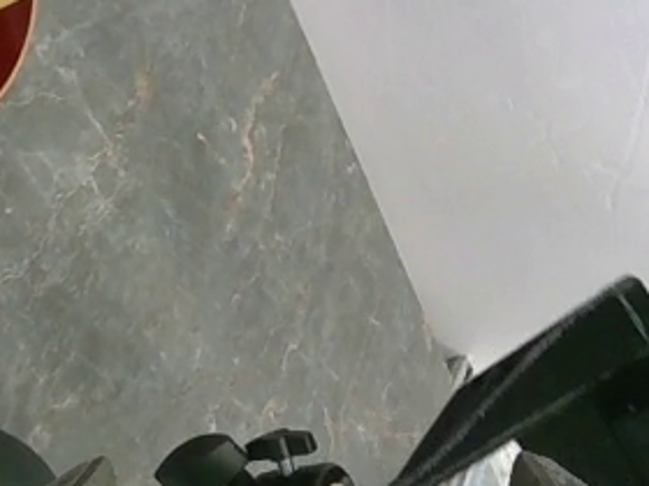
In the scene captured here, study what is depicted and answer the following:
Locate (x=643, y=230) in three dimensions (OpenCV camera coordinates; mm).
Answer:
(282, -10, 812)

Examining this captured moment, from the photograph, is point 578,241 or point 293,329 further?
point 578,241

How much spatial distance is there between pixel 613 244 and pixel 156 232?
46.3 centimetres

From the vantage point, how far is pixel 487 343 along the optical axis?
89.8 centimetres

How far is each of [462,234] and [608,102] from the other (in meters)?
0.175

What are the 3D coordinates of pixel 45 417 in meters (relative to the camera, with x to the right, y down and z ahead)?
(-0.128, 0.080, 0.410)

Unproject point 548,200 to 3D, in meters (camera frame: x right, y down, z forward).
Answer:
(0.200, -0.037, 0.827)

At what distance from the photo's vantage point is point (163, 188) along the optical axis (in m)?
0.548

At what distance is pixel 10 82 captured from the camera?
0.422m

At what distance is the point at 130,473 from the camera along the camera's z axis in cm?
44.9

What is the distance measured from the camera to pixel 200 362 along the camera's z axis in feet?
1.732

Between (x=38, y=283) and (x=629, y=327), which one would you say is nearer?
(x=629, y=327)

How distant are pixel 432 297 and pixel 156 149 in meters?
0.413

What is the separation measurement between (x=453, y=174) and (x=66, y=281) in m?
0.467

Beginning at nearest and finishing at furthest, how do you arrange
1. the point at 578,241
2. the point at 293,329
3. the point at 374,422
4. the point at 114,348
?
the point at 114,348
the point at 293,329
the point at 374,422
the point at 578,241

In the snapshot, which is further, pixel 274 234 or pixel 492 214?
pixel 492 214

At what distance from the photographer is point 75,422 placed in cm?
42.6

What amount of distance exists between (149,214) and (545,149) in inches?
16.24

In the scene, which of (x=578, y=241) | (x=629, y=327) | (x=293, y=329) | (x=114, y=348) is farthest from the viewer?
(x=578, y=241)

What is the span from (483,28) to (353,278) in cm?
23.9

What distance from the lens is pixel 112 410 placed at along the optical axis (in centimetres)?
45.1

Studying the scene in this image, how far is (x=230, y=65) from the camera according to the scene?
2.194ft

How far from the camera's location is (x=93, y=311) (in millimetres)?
462
